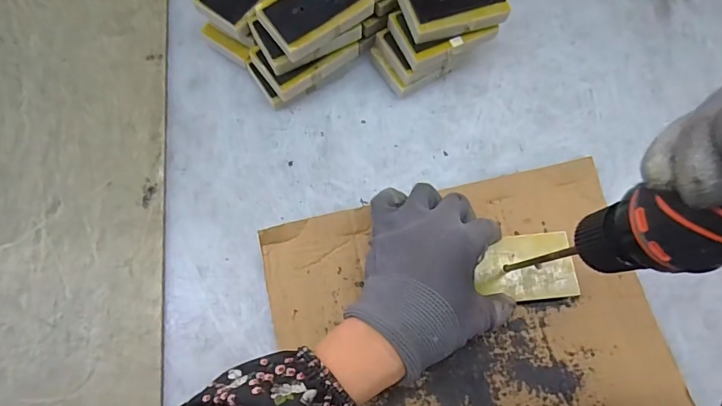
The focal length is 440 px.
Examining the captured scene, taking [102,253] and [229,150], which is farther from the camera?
[229,150]

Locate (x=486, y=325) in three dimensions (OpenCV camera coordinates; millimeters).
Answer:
(85, 83, 299)

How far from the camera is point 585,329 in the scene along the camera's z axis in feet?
1.142

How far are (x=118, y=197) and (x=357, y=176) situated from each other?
197mm

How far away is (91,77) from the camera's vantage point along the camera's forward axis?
1.312 feet

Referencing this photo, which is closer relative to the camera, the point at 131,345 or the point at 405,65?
the point at 131,345

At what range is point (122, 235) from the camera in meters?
0.354

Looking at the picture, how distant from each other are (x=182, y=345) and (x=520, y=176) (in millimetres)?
305

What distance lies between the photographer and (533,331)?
34.6 cm

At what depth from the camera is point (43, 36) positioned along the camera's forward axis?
0.411 m

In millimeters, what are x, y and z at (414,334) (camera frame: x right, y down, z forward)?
(31, 77, 260)

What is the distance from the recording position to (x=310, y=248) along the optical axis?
356 mm

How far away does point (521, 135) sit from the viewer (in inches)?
15.75

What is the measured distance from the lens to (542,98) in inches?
16.24

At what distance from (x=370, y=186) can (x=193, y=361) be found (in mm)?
194

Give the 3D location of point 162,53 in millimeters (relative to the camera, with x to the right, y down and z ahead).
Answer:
(-183, -138, 411)

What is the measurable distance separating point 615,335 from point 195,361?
0.322 meters

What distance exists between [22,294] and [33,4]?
27.4cm

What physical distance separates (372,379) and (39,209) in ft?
0.999

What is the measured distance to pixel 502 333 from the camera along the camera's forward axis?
345mm
